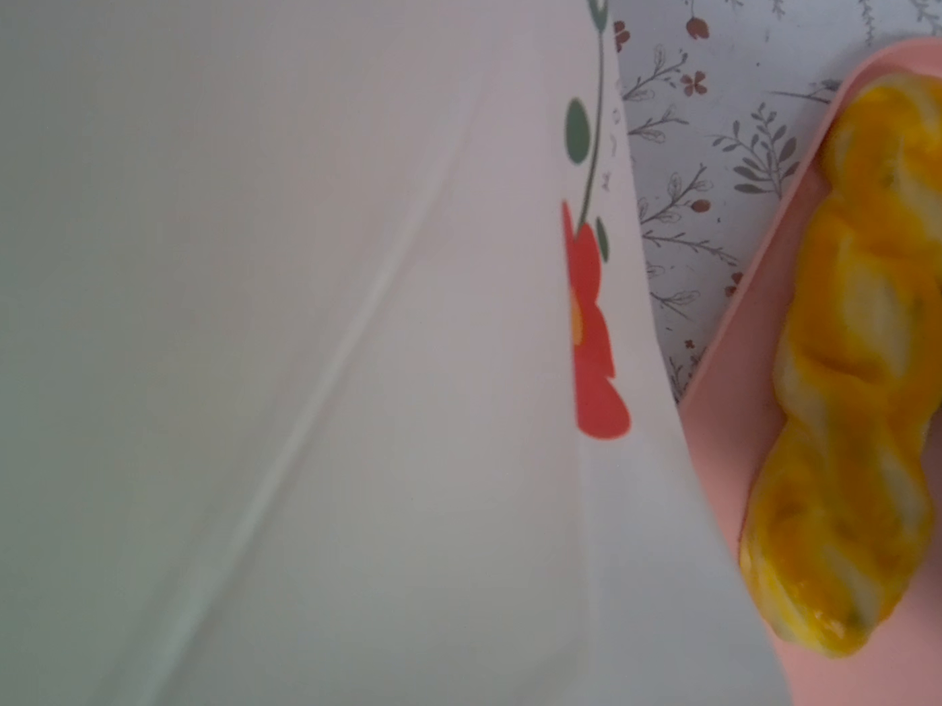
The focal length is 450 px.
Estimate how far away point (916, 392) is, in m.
0.154
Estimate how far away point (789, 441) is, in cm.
17.5
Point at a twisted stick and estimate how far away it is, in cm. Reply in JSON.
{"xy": [858, 353], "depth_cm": 16.2}
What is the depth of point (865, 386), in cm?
16.0
